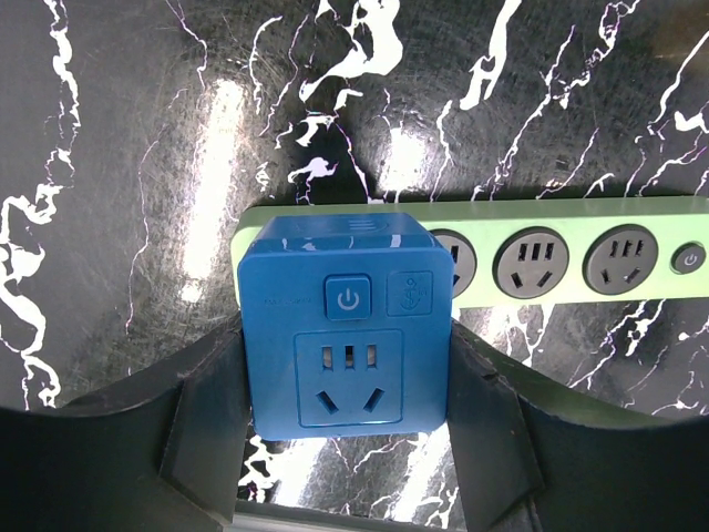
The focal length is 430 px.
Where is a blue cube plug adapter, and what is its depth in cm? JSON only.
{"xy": [348, 293], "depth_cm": 11.8}
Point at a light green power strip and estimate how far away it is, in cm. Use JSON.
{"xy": [678, 221], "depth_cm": 20.1}
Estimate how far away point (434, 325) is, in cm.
12.3
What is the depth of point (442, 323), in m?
0.12
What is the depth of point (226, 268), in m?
0.22
